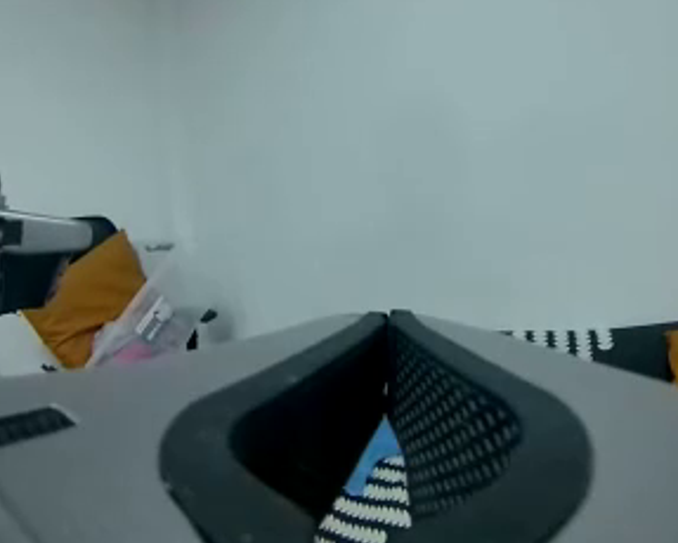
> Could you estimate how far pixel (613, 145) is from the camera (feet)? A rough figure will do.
3
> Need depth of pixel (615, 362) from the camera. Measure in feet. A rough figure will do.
3
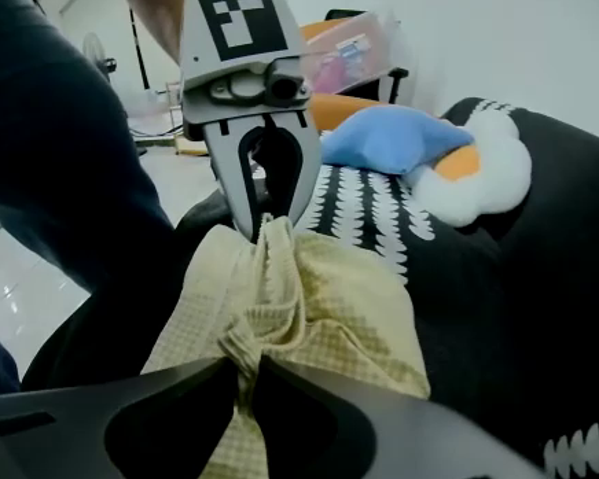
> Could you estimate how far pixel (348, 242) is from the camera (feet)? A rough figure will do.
1
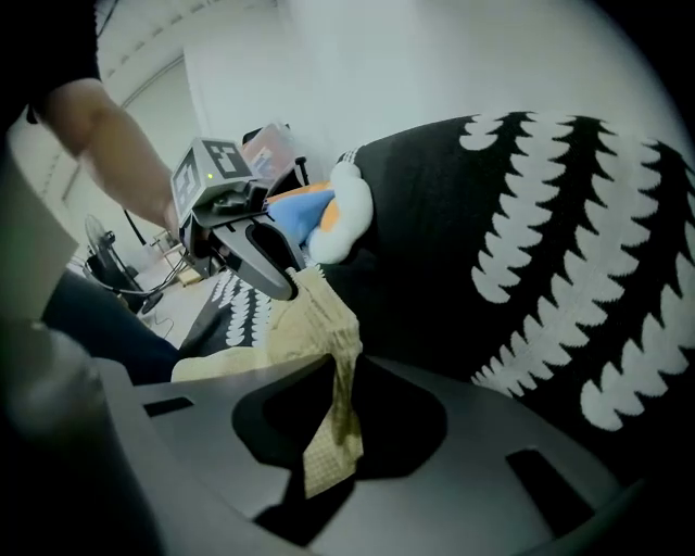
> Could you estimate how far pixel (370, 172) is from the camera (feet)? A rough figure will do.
1
